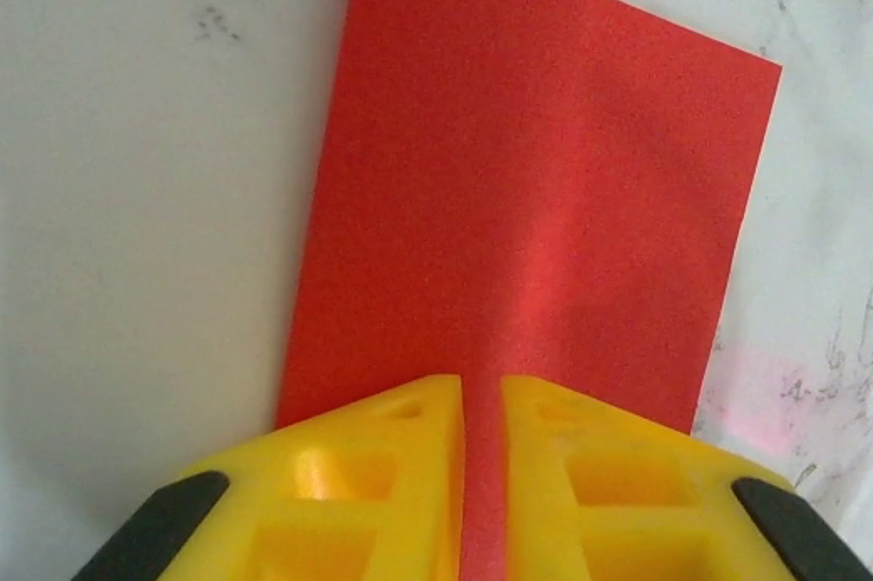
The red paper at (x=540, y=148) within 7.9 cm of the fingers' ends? Yes
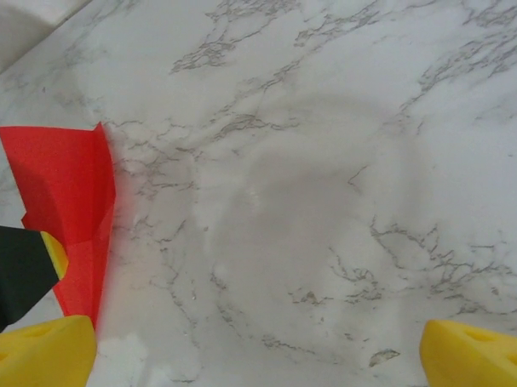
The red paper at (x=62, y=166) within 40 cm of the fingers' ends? Yes
